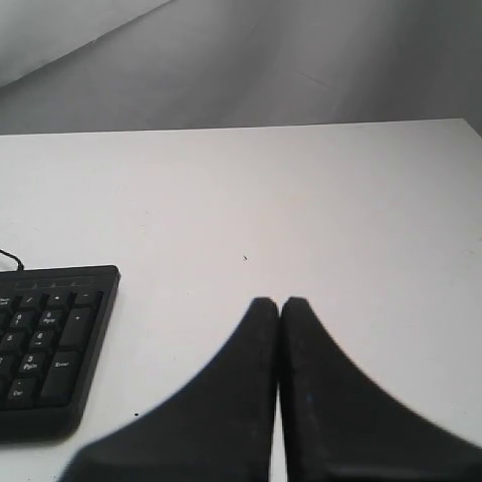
(1) If we only count the gripper's forward direction, how far is the keyboard @ column 27, row 346 from the fingertips?
Solution: 176mm
(2) Is the keyboard @ column 27, row 346 on the left or right of the gripper as seen in the photo?
Solution: left
